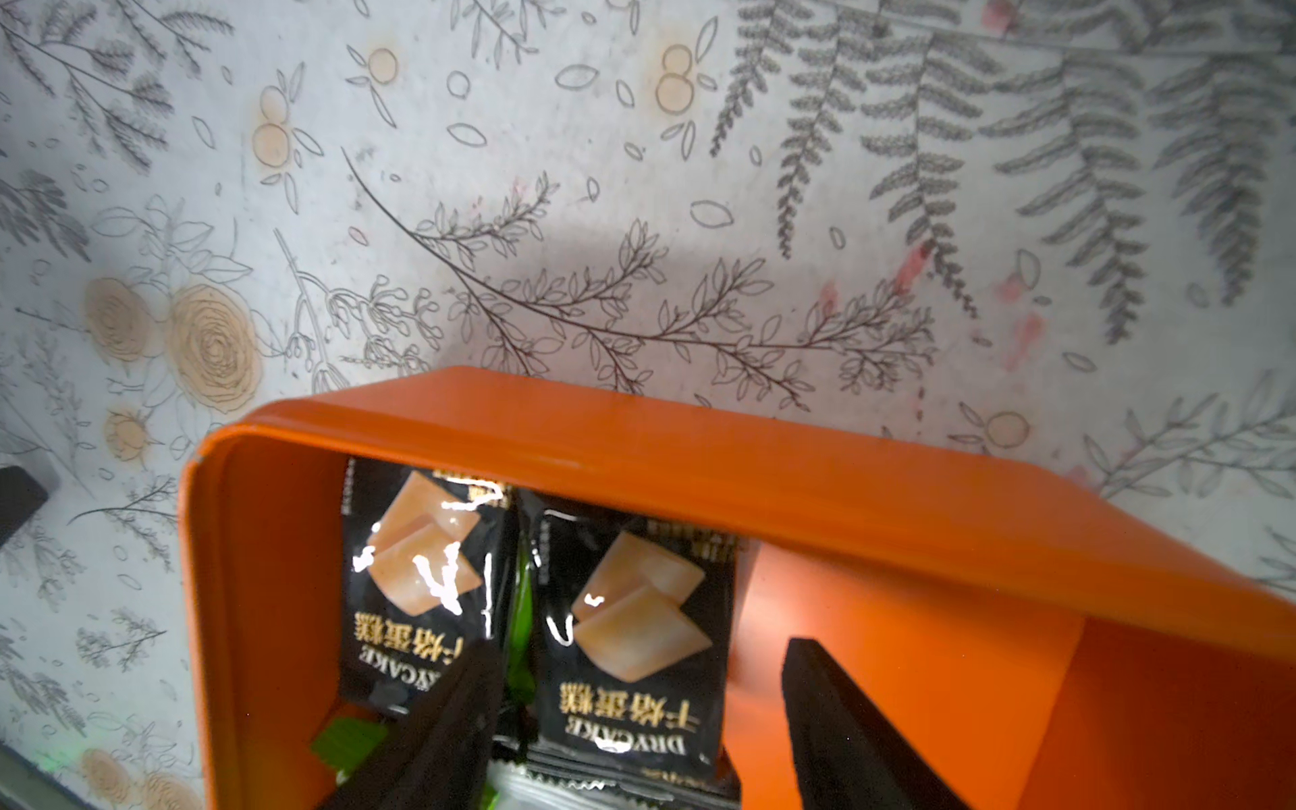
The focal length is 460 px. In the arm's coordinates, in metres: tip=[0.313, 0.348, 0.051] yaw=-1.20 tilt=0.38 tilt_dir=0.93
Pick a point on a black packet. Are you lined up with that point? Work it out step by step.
Black packet: at (407, 631)
Going straight down, the gripper lands at: (645, 659)
Offset right in the image ≈ -0.059 m
Offset up in the image ≈ -0.003 m
Image right, in the arm's axes = (cos(yaw), sin(yaw)) = (cos(-1.20), sin(-1.20)) = (0.362, -0.932)
Image up, in the arm's axes = (-sin(yaw), cos(yaw)) = (0.932, 0.362)
Move = offset right × image right + offset up × image up = -0.059 × (0.362, -0.932) + (-0.003) × (0.932, 0.362) = (-0.024, 0.054) m
Goal = tip + move = (0.313, 0.348) + (-0.024, 0.054) = (0.289, 0.402) m
Distance to move = √((-0.024)² + 0.054²) = 0.059 m
Lined up (within 0.02 m)? 0.059 ≥ 0.02, so no
